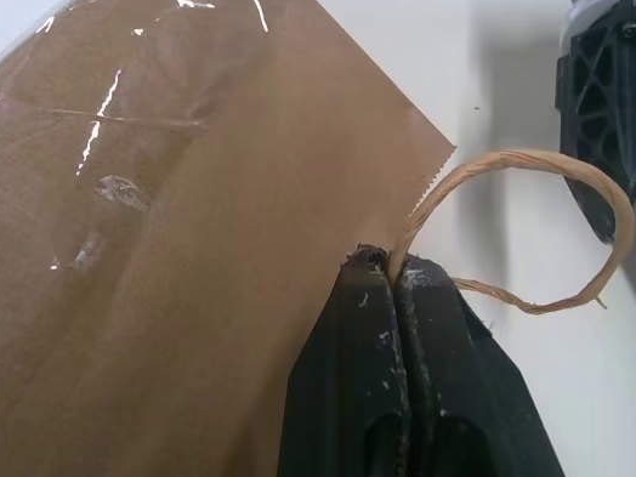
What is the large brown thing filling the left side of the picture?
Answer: It looks like brown paper with a jagged edge, possibly a paper bag, with a shiny clear layer over part of it.
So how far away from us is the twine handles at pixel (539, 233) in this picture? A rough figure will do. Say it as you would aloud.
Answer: twenty-one centimetres
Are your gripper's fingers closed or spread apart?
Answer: They are closed, with their tips together.
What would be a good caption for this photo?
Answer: A black gripper pinches a loop of twisted tan cord beside brown paper on a white surface.
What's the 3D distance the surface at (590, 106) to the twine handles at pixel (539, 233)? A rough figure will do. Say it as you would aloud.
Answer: seven centimetres
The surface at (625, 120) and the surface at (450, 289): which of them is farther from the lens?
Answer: the surface at (625, 120)
